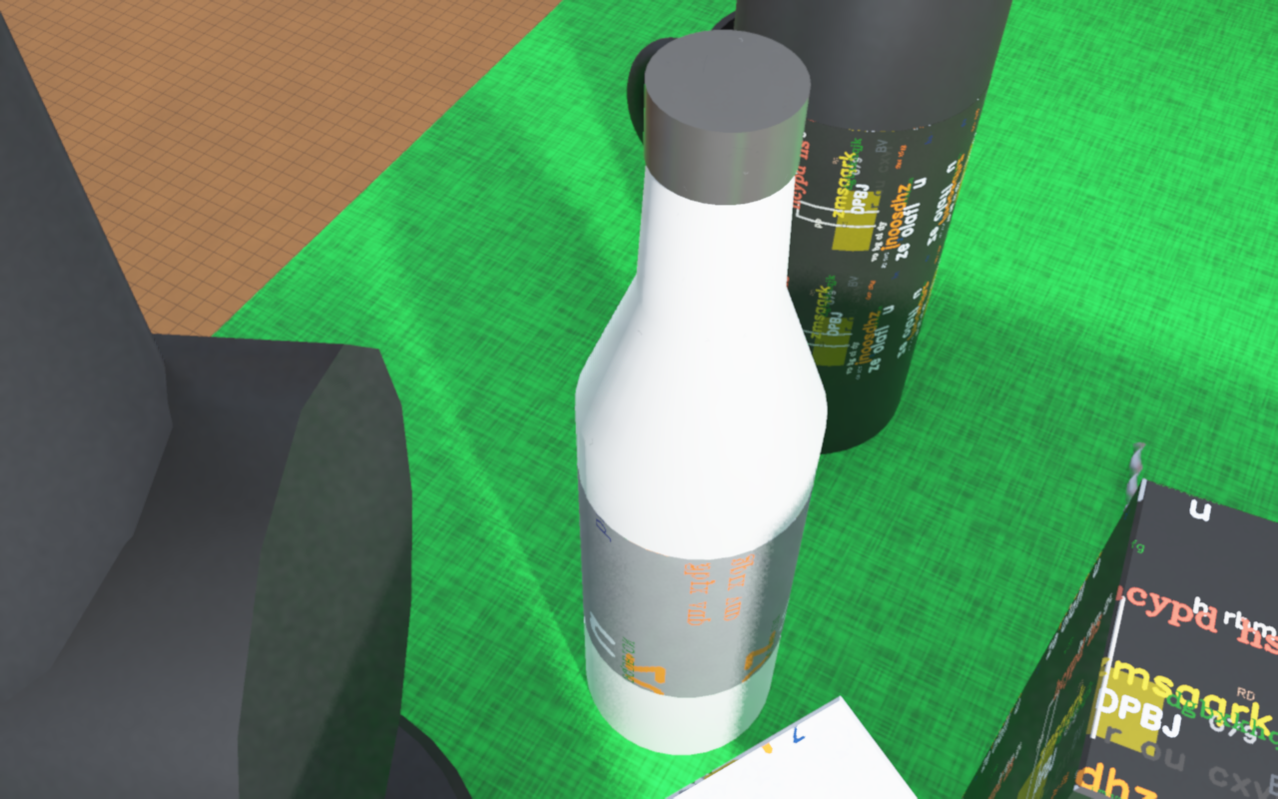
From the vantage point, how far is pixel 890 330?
415 mm

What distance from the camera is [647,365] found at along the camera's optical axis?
26.8cm

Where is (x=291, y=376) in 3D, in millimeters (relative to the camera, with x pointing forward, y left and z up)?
(182, 51, 3)

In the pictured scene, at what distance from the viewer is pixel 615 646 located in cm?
35.0

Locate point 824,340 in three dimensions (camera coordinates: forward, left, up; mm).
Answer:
(412, -61, 19)

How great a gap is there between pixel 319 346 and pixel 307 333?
0.31 m

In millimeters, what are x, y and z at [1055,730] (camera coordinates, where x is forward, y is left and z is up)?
(220, -73, -58)

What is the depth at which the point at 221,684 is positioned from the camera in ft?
0.51

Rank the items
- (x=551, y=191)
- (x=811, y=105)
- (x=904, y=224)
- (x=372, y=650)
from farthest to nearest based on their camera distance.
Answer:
(x=551, y=191), (x=904, y=224), (x=811, y=105), (x=372, y=650)

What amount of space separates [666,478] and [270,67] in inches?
68.52

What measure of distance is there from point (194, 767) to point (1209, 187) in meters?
0.52

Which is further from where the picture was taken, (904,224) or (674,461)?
(904,224)

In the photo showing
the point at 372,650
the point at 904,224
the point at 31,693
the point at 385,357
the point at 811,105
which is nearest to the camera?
the point at 31,693

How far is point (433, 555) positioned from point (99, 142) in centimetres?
152.9

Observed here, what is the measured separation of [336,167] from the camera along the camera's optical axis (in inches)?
67.49

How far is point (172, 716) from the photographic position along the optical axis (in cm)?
15.5

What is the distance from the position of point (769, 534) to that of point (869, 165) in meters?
0.12

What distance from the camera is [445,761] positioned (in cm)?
35.3

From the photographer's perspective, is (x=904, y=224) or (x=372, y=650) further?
(x=904, y=224)

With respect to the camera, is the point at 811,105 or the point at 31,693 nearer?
the point at 31,693

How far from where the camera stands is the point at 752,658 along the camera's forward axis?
0.35 meters

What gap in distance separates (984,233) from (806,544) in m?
0.18

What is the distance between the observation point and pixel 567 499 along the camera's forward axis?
1.467 ft
